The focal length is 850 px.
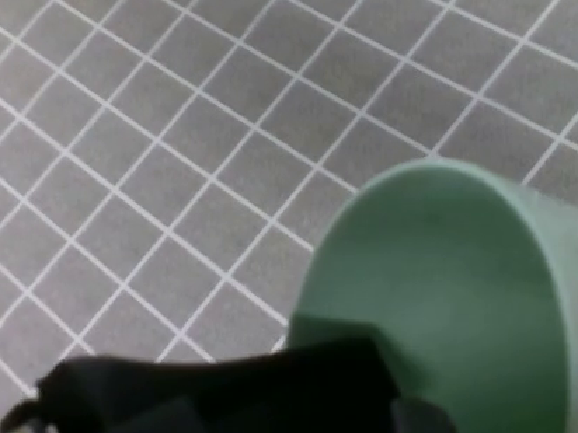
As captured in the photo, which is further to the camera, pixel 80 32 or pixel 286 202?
pixel 80 32

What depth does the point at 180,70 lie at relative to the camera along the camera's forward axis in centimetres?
54.8

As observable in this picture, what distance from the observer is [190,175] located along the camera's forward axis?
1.687 ft

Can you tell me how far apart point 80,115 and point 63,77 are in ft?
0.119

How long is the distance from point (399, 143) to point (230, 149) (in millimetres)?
101

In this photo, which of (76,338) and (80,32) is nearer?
(76,338)

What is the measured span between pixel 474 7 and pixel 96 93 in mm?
244

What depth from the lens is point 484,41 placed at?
0.501 m

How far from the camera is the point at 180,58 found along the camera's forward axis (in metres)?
0.552

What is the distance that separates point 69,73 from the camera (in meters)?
0.571

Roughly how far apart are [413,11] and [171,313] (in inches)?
9.12

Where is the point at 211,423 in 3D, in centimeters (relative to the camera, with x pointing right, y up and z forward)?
(-1.4, -3.8, 15.5)

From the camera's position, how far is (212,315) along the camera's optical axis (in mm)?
472

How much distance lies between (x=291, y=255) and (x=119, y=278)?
0.104 m

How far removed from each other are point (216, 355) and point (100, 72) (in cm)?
21.8

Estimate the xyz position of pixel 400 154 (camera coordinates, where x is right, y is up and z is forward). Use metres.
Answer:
(0.063, 0.035, 0.485)

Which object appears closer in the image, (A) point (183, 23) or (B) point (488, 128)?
(B) point (488, 128)

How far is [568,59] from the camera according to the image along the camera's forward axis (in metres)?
0.483

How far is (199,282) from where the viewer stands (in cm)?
48.2

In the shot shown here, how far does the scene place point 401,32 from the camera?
519mm

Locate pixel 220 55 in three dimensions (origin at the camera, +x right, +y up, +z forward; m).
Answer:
(-0.044, 0.104, 0.547)
